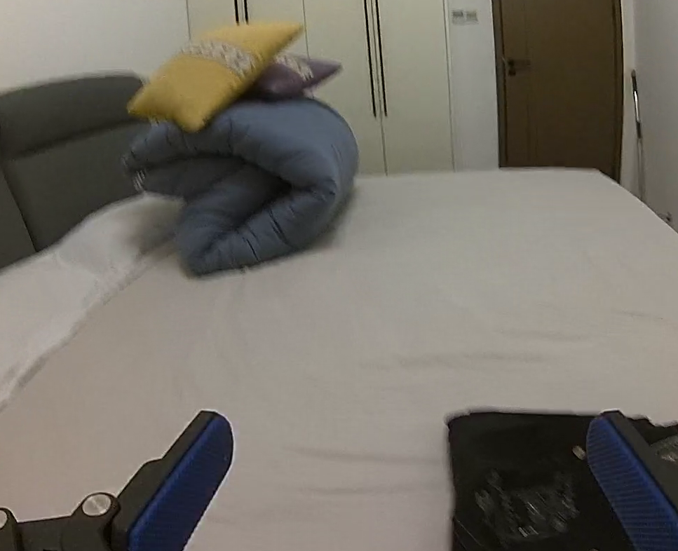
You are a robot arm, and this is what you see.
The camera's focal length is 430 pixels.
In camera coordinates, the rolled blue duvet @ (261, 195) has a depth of 113.6 cm.
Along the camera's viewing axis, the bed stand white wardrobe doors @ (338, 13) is 249.6 cm out.
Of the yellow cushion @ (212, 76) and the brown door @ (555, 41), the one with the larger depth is the brown door.
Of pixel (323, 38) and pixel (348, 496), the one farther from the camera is pixel (323, 38).
